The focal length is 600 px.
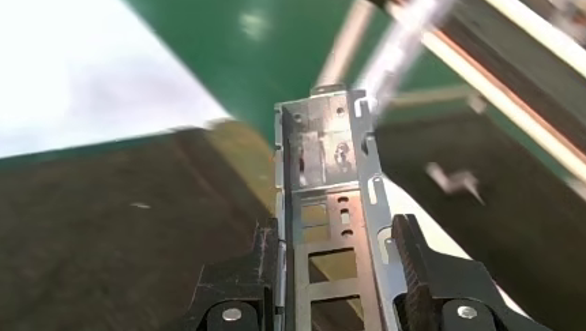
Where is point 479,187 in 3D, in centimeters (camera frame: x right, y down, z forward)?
(41.4, 5.0, 131.7)

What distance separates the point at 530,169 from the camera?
1.52m

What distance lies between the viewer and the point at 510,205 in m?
1.32

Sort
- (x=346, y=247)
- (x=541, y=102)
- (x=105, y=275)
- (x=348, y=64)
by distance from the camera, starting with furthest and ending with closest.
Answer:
(x=348, y=64) > (x=541, y=102) > (x=105, y=275) > (x=346, y=247)

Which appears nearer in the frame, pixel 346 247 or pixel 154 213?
pixel 346 247

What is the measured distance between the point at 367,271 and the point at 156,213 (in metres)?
0.24

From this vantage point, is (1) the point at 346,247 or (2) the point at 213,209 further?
(2) the point at 213,209

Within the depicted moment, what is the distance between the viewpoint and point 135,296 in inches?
12.65

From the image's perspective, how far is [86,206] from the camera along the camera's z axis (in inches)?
14.15

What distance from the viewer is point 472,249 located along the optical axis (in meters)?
1.14

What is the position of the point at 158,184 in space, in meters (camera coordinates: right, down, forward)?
(-0.089, 0.013, 0.395)

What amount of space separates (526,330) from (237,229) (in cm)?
28.9

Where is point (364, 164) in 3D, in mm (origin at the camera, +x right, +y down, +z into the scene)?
(23, 0, 196)

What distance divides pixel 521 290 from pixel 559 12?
0.54 metres

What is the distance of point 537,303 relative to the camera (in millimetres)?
1103

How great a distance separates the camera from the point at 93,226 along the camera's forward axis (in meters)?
0.35

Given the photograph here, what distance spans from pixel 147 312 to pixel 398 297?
207mm

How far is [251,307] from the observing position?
0.12m

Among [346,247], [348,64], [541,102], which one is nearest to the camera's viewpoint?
[346,247]

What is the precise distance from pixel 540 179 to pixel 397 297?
148.3 cm

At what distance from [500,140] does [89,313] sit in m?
1.43

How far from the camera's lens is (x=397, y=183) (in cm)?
119.5
